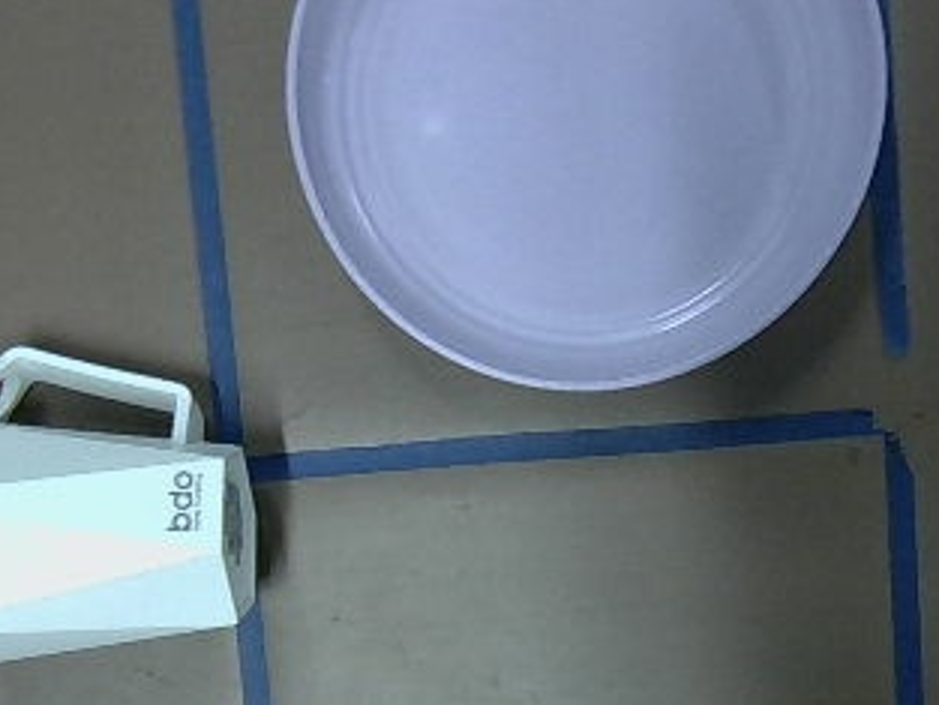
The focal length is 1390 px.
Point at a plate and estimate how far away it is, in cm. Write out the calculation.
Location: (589, 52)
Edges: (289, 109), (883, 109)
Apparent size = 883 - 289 = 594 px
Actual size ≈ 19.8 cm
Depth = focal length · actual size / apparent size = 1390 · 19.8 / 594 = 46.3 cm
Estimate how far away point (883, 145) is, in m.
0.48
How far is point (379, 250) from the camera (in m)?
0.48
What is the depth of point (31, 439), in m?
0.46
